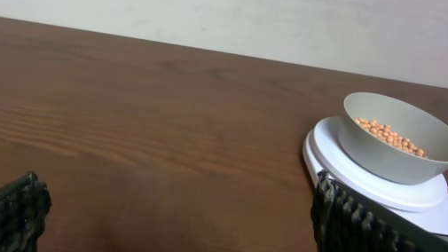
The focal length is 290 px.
1. By how much, and which way, is the white scale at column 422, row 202 off to the side of the gripper, in inches?
9.4 inches right
2. What forward distance along the gripper's pointing direction separates the fingertips from the white scale, in inches?
Roughly 5.4 inches
3. how much to nudge the hand left or right for the bowl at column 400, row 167
Use inches.
8.2 inches right
